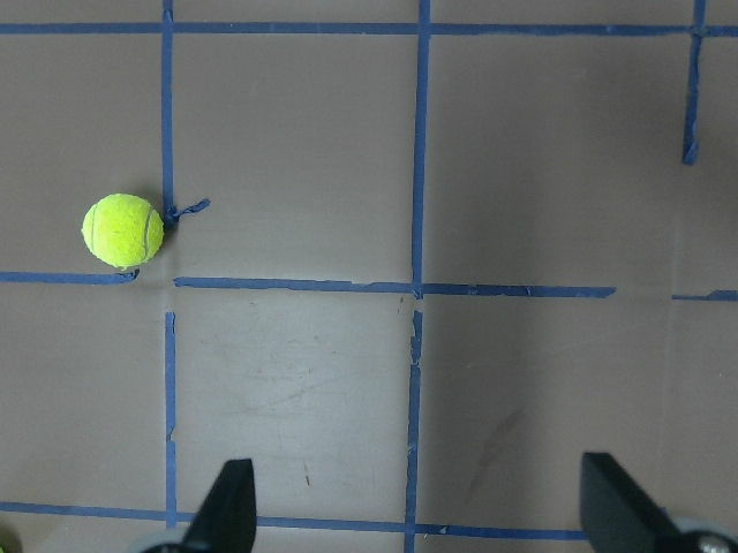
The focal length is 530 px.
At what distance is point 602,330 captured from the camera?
19.84 inches

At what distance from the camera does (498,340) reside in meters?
0.51

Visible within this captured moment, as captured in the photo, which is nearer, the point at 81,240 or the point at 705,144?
the point at 705,144

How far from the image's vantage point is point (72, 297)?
1.722 feet

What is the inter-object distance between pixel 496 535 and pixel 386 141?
0.40 metres

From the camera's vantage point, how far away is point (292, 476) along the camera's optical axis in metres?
0.53

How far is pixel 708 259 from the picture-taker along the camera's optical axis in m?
0.49

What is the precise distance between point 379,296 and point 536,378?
0.17m

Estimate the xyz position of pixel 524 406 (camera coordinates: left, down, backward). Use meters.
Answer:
(-0.144, 0.126, -0.514)

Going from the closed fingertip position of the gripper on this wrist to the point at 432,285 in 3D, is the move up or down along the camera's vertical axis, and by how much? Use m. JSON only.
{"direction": "up", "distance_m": 0.049}

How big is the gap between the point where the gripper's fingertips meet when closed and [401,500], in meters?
0.40

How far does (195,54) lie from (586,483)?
1.628 feet

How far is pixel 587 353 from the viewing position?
506 mm

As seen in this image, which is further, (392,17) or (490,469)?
(490,469)

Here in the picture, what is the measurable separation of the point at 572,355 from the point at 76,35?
560 millimetres

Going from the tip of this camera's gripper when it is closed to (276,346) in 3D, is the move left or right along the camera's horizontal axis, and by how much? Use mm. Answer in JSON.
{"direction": "left", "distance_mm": 107}

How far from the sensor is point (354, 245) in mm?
508

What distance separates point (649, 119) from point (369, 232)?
0.905ft

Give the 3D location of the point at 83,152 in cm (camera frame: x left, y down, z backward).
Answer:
(27.9, -11.8, -51.1)

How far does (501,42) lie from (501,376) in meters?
0.31

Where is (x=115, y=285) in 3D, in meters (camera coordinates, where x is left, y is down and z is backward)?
(0.253, 0.009, -0.522)

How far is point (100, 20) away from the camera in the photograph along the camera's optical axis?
500 millimetres

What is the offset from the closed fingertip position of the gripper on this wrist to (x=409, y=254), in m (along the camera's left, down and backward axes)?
(-0.022, -0.079, -0.346)

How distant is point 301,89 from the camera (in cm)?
49.7
